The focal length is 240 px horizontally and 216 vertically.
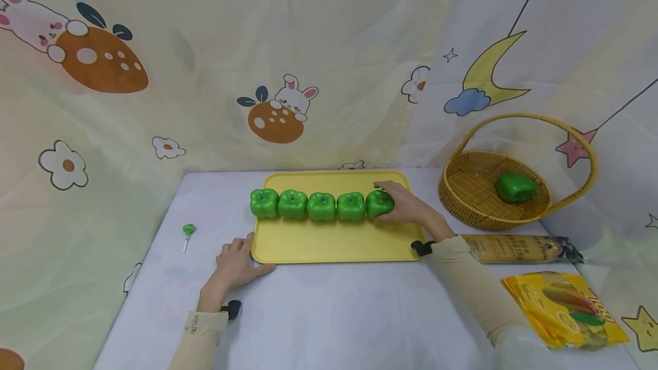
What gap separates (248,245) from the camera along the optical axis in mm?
557

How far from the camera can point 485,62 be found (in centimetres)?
48.8

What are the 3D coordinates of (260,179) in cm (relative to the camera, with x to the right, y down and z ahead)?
(-21.1, -1.6, 75.3)

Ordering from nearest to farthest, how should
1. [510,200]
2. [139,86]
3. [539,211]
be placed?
1. [139,86]
2. [539,211]
3. [510,200]

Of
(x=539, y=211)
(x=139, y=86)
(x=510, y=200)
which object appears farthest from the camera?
(x=510, y=200)

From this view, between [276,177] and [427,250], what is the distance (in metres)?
0.467

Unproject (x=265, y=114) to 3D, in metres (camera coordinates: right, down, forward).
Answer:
(-0.143, -0.181, 0.555)

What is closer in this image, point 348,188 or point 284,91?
point 284,91

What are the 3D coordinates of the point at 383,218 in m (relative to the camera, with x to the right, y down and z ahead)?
(0.131, 0.089, 0.557)

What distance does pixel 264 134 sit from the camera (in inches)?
23.84

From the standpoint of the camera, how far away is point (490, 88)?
54.0 cm

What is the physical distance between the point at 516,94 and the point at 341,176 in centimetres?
47.8

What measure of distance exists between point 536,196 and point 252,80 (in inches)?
30.06

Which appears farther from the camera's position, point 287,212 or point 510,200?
point 510,200

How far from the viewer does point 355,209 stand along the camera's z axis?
0.573 metres

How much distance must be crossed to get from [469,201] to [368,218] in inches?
11.68

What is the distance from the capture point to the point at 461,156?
69.9 centimetres

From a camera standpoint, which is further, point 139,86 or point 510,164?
point 510,164

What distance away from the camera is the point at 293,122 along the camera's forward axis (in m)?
0.563

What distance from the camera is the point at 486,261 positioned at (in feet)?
1.779

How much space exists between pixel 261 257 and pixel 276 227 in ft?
0.292

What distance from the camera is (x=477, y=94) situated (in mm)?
549

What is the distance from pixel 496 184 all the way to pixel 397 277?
0.440 meters
